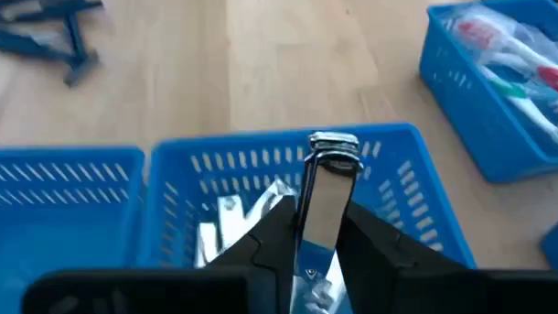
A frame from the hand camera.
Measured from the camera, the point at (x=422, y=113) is 256 millimetres away.
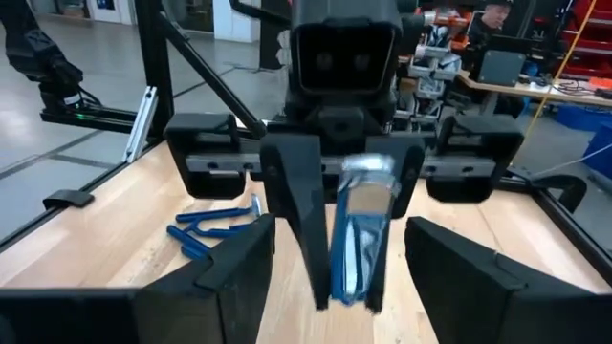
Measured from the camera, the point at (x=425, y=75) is 1992 millimetres away.
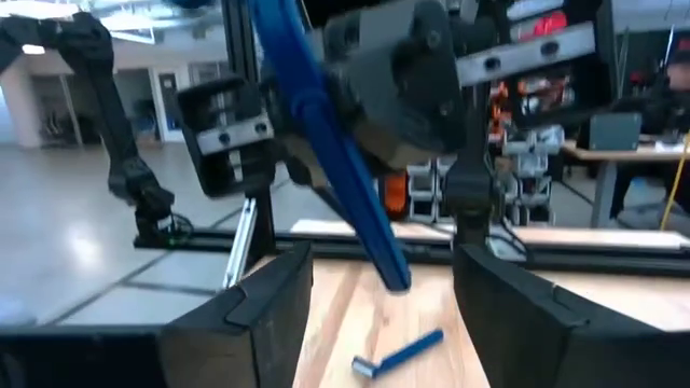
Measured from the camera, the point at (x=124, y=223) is 3242 millimetres away.
